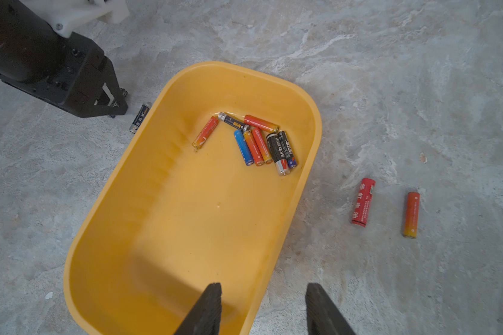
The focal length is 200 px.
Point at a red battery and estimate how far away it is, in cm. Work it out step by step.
Pixel: (366, 186)
Edges: (358, 224), (368, 178)
Size in the image = √((368 − 358)² + (224 − 178)²) = 47 px
Physical size ≈ 4.7 cm
Distance from the camera = focal length × physical size ÷ size in the image = 200 × 4.7 ÷ 47 = 20.0 cm
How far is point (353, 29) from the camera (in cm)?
28.5
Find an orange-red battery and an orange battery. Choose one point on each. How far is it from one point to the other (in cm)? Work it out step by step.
Orange-red battery: at (256, 132), depth ≈ 24.6 cm
Orange battery: at (413, 205), depth ≈ 20.6 cm
Difference in the image plane ≈ 17.8 cm
Depth difference = 24.6 − 20.6 = 4.0 cm
Straight-line distance = √(difference in the image plane² + depth difference²) = √(17.8² + 4.0²) = 18.2 cm
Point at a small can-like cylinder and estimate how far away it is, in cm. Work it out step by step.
Pixel: (238, 135)
Edges: (236, 130), (250, 164)
Size in the image = √((250 − 236)² + (164 − 130)²) = 37 px
Physical size ≈ 4.5 cm
Distance from the camera = focal length × physical size ÷ size in the image = 200 × 4.5 ÷ 37 = 24.3 cm
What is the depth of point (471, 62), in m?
0.250
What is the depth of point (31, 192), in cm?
28.0
